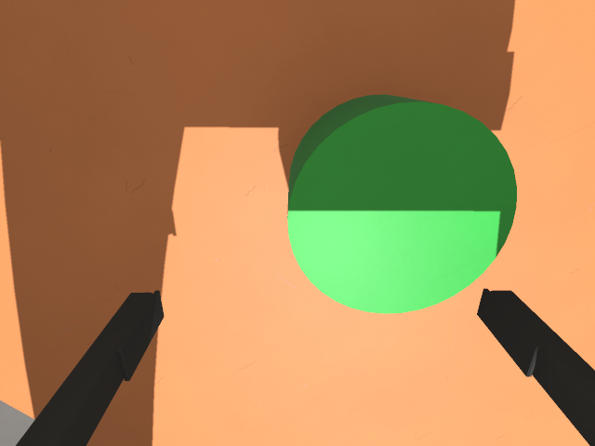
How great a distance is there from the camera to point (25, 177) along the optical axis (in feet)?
0.409

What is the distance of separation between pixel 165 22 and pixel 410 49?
0.078m

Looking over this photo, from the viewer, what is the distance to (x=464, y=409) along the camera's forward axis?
0.177 meters

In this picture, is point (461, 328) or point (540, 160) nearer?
point (540, 160)

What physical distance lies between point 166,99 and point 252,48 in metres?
0.033

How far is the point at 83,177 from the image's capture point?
0.410ft

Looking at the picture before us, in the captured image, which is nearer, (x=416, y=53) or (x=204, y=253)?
(x=416, y=53)

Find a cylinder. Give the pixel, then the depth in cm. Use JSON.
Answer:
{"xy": [398, 203], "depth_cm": 9.2}

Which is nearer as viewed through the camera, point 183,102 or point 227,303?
point 183,102

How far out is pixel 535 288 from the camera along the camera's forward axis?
0.147 m

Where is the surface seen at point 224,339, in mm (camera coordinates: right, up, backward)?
(-34, -54, -156)

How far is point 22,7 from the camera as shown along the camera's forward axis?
0.340 ft

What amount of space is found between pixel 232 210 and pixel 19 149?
0.255 ft

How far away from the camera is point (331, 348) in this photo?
0.159 metres

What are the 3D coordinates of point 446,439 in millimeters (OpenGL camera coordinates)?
(82, -119, -186)

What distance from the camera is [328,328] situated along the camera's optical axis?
154 millimetres

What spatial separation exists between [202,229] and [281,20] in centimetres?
7.9

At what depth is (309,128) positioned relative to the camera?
0.391 feet
